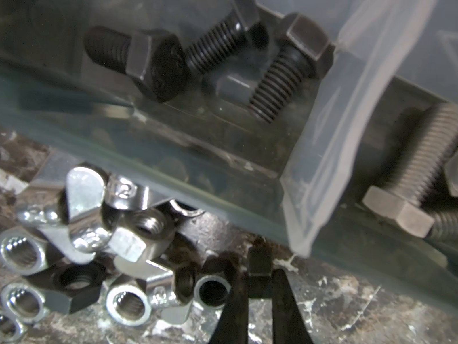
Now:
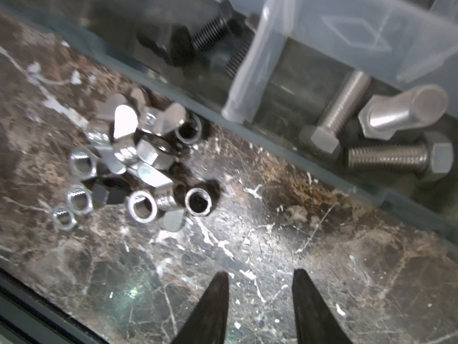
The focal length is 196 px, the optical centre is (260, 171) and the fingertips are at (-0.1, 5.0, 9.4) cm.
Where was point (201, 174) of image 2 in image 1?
[211, 246]
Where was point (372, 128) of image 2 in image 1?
out of view
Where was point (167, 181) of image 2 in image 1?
[164, 273]
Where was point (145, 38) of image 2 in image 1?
[101, 54]
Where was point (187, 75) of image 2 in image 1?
[180, 109]
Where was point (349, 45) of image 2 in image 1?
out of view
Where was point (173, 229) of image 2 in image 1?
[176, 322]
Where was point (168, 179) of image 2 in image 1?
[164, 270]
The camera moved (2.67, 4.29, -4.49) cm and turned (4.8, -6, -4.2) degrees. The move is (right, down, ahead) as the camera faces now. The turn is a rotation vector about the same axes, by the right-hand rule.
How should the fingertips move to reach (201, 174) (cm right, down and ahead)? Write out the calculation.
Match in image 1: (211, 246)
Lens distortion: small
Without the rotation = (211, 246) rotated by (-4.8, 6, 4.2) degrees = (225, 260)
Parallax in y = 260 − 174 = 86 px
Pixels from centre = 260 − 171 = 89 px
Depth = (focal length × move down − pixels from centre × move ahead) / parallax = (196 × 4.29 − 89 × (-4.49)) / 86 = (840.84 − (-399.61)) / 86 = 1240.45 / 86 = 14.4 cm
Right of the camera = (x − centre x) × depth / focal length = (201 − 260) × 14.4 / 196 = -4.3 cm
Down from the camera = (y − centre y) × depth / focal length = (174 − 171) × 14.4 / 196 = 0.2 cm
From the fingertips = (right, down, depth) − fingertips = (-4.3, 0.2, 14.4) − (-0.1, 5.0, 9.4) = (-4.2, -4.8, 5.0) cm
Between the fingers? no
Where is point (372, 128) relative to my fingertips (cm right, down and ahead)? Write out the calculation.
Match in image 1: out of view, so can't triangulate
Depth by eye ≈ 11.6 cm
Right of the camera = (x − centre x) × depth / focal length = (372 − 260) × 11.6 / 196 = 6.6 cm
Down from the camera = (y − centre y) × depth / focal length = (128 − 171) × 11.6 / 196 = -2.5 cm
From the fingertips = (right, down, depth) − fingertips = (6.6, -2.5, 11.6) − (-0.1, 5.0, 9.4) = (6.7, -7.5, 2.2) cm
Between the fingers? no
